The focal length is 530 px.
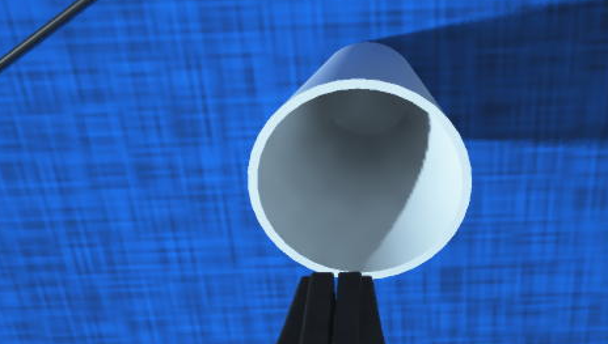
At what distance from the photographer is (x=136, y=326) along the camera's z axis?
0.351m

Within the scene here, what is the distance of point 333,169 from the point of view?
238mm

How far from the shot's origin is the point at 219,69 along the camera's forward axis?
0.272 m

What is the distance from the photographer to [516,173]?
0.274m

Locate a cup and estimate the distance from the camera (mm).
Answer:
[361,168], 245 mm

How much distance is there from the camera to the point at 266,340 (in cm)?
34.4

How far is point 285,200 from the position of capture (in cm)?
19.8

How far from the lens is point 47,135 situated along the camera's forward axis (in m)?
0.301

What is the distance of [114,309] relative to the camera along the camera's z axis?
1.138 ft

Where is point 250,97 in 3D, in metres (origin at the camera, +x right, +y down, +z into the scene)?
(-0.026, -0.039, 0.276)
